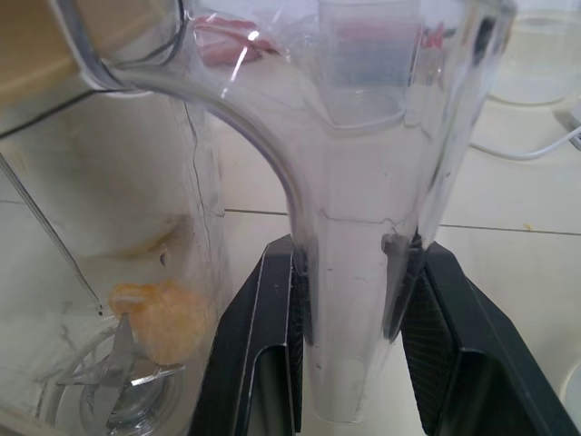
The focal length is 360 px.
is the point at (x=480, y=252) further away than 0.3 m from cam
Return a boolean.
false
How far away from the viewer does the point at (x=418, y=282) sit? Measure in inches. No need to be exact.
It's 3 in away.
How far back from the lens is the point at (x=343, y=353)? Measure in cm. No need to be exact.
It's roughly 8 cm from the lens.
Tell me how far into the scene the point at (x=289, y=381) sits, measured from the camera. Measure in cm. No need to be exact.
Looks like 6 cm.
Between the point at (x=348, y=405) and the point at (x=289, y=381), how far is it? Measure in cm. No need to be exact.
approx 5 cm
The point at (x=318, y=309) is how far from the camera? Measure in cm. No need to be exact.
It's roughly 7 cm from the lens.
